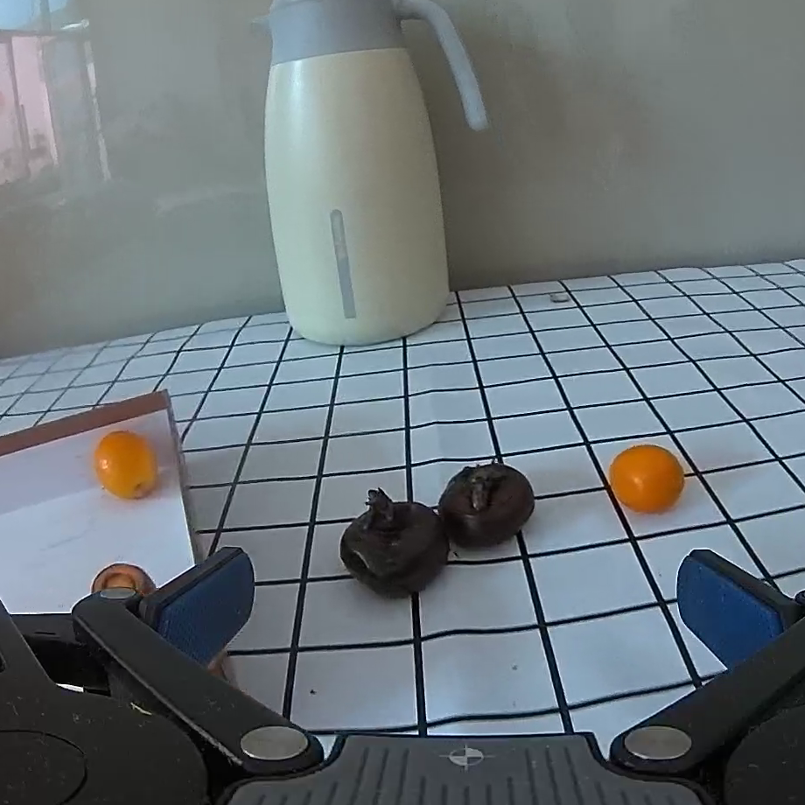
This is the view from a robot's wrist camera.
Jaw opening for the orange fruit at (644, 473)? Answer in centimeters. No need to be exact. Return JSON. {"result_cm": 3}
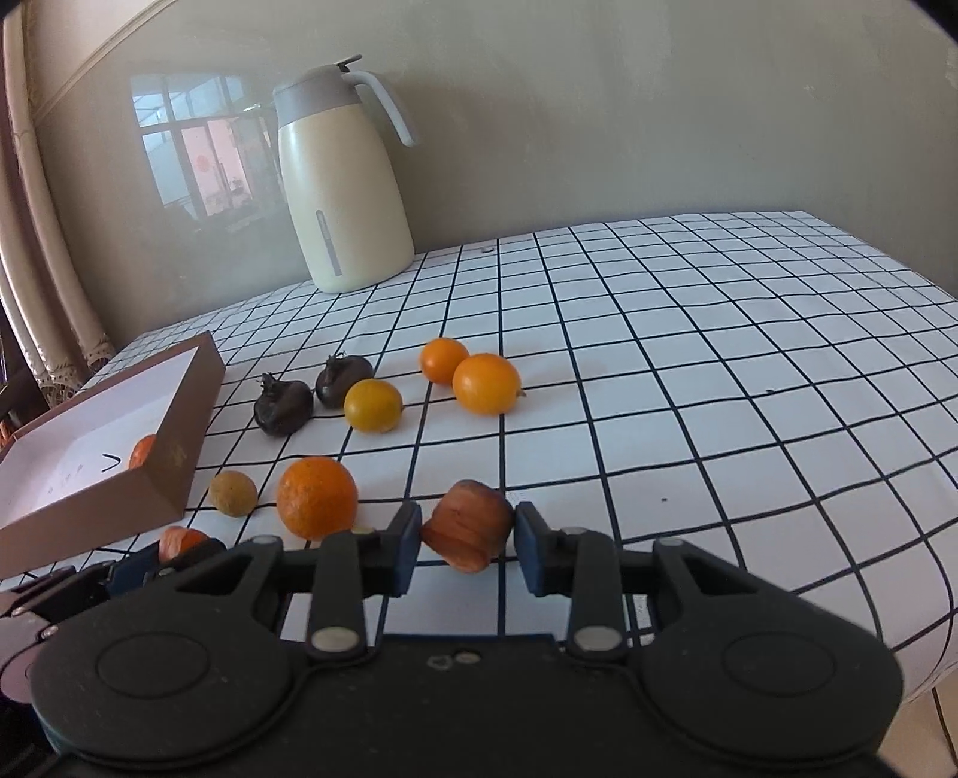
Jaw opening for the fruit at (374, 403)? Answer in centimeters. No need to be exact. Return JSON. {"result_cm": 3}
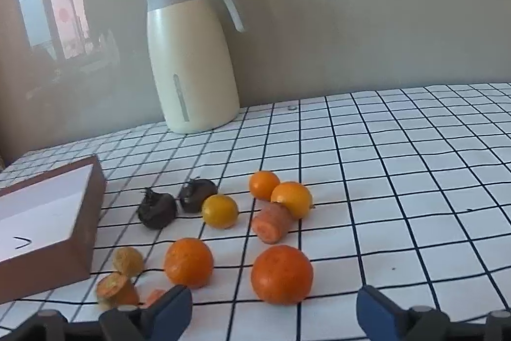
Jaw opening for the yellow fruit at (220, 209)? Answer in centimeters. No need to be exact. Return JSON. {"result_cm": 3}
